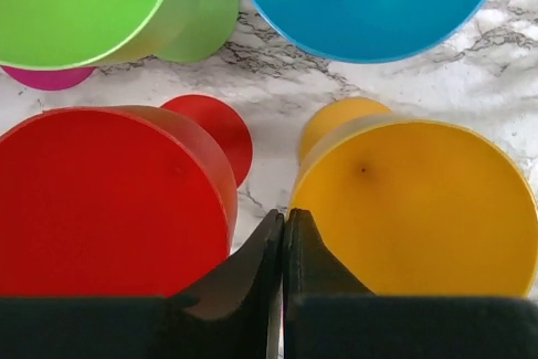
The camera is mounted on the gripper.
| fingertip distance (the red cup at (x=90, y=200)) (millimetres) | 75 |
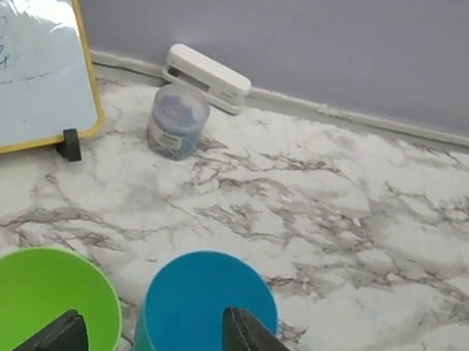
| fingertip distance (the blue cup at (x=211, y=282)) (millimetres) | 183 |
